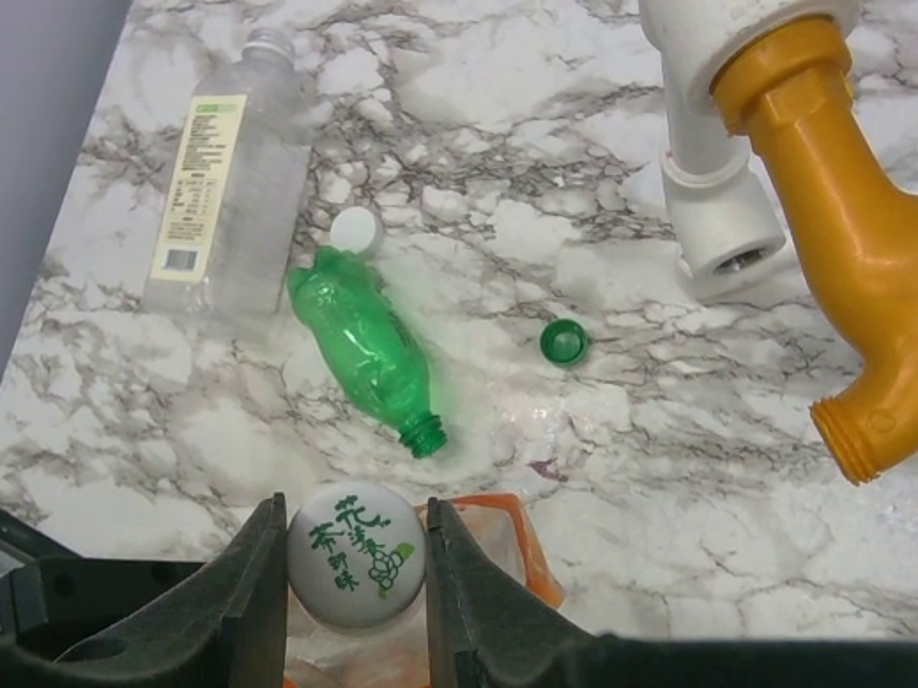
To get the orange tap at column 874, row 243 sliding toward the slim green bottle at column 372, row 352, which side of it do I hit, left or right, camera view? Right.
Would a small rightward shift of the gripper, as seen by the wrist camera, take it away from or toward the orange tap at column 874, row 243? Toward.
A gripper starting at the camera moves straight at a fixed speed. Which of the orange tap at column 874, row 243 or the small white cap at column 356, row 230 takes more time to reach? The small white cap.
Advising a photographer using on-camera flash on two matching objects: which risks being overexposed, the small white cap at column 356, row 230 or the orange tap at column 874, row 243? The orange tap.
